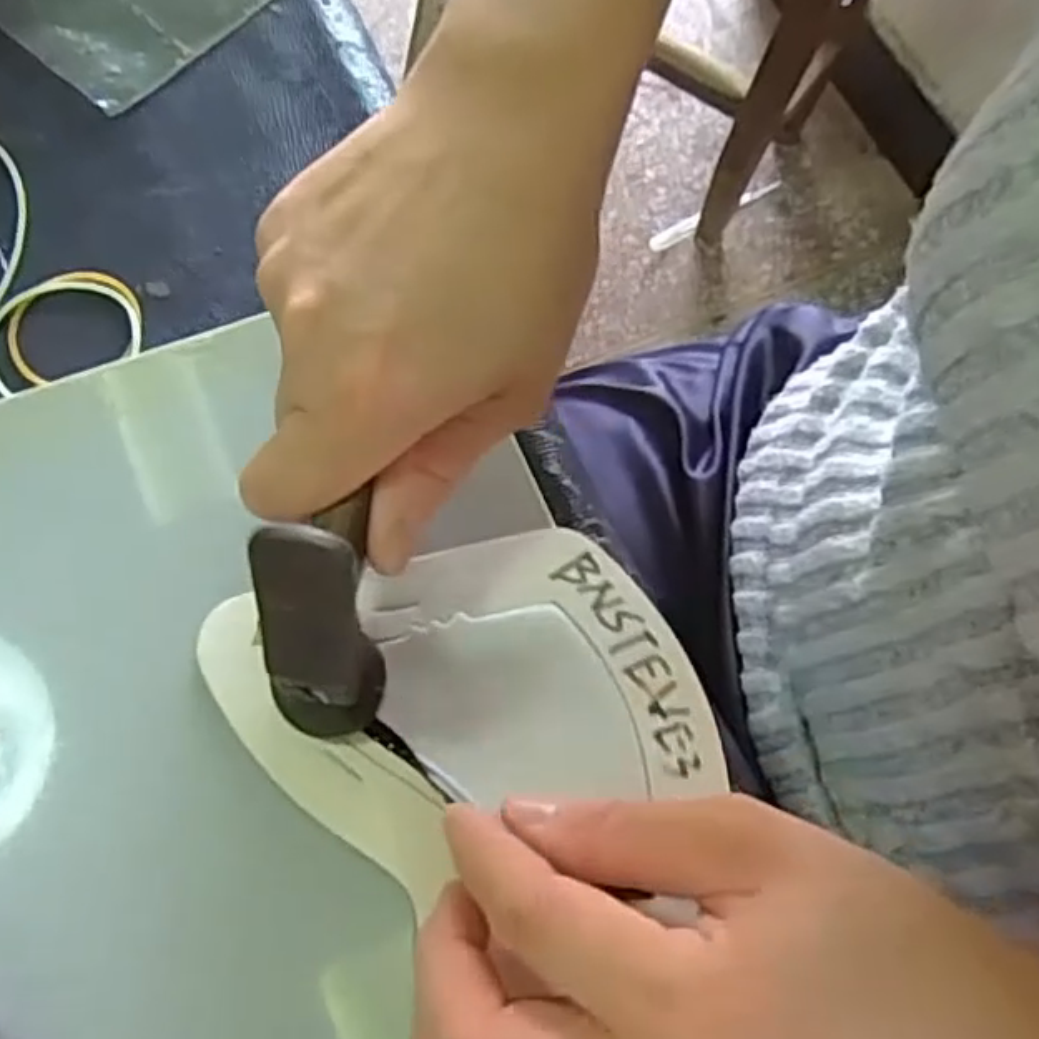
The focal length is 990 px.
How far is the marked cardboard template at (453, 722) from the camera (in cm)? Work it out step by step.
Edges: (271, 782), (661, 618)
Physical size ~ 11.3 cm
Size in pixels = sqrt((661 - 271)**2 + (782 - 618)**2) = 423 px
Distance from the camera = focal length * physical size / size in pixels = 990 * 11.3 / 423 = 26.4 cm
